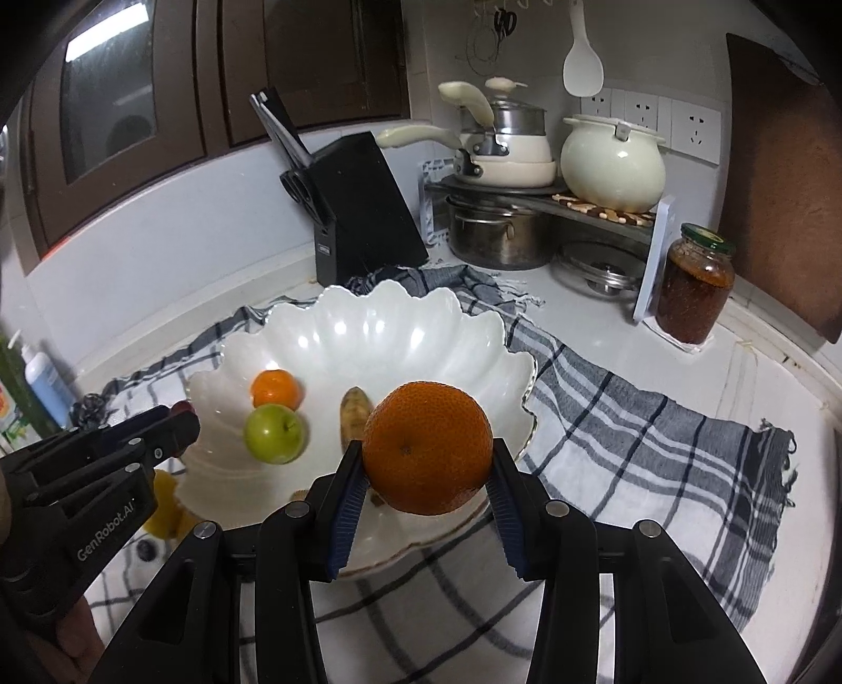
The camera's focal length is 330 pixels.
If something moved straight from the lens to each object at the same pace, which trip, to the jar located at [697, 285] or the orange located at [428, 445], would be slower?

the jar

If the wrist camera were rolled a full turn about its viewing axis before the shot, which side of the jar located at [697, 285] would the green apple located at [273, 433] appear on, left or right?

left

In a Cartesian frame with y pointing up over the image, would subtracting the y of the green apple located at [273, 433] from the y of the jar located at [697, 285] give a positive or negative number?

positive

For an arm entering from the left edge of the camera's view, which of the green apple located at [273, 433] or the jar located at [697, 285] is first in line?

the green apple

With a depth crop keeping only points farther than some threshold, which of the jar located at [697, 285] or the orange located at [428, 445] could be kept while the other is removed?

the jar

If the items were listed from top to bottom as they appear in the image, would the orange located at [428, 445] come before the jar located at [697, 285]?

no

